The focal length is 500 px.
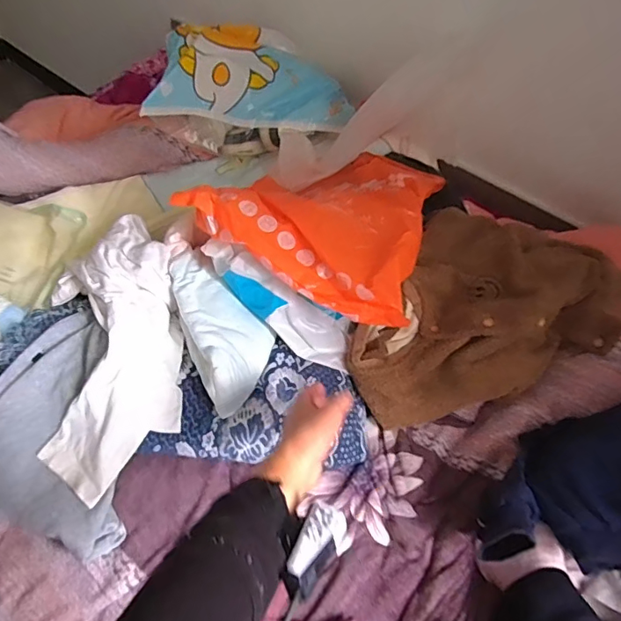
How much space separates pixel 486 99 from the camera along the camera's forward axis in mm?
914

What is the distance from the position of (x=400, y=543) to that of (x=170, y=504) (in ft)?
1.02

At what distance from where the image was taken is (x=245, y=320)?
2.442 ft

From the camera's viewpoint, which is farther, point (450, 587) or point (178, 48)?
point (178, 48)

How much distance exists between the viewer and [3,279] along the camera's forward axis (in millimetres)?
835

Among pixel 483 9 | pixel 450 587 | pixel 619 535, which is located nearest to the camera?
pixel 619 535

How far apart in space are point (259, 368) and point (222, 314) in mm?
98

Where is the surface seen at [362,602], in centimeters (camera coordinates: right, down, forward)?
(6.4, 35.8, 61.4)

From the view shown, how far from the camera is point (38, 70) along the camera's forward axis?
221.9 centimetres

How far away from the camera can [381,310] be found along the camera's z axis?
66.3cm

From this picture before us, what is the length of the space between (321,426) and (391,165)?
561 mm

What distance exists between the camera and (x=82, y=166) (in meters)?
0.94

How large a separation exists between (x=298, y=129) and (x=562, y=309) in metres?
0.59

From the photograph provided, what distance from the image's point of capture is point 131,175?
1.00 meters

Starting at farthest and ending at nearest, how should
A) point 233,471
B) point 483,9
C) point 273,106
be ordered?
point 273,106 → point 483,9 → point 233,471

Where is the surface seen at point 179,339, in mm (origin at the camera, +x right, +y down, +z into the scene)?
(-196, 44, 748)

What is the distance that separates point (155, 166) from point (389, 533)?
809 mm

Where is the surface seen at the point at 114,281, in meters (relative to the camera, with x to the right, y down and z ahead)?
(-0.288, -0.042, 0.734)

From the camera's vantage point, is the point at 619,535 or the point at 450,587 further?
the point at 450,587

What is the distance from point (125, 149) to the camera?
0.98m

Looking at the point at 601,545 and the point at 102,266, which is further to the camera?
the point at 102,266

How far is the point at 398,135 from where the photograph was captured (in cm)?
102.6

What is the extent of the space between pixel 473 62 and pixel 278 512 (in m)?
0.83
